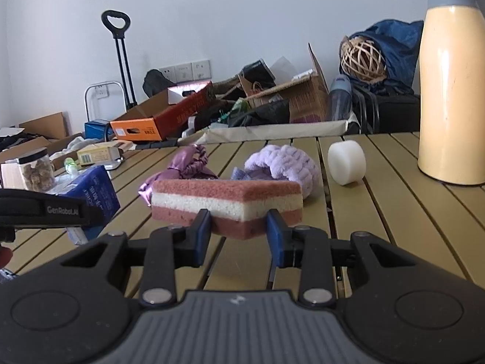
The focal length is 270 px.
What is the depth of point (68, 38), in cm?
129.6
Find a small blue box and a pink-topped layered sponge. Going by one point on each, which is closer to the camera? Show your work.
Small blue box: pixel (92, 185), depth ≈ 23.9 cm
Pink-topped layered sponge: pixel (239, 207), depth ≈ 12.9 cm
Compare the depths: 12.9 < 23.9
Answer: pink-topped layered sponge
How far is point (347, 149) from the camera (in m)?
0.355
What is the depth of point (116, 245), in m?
0.081
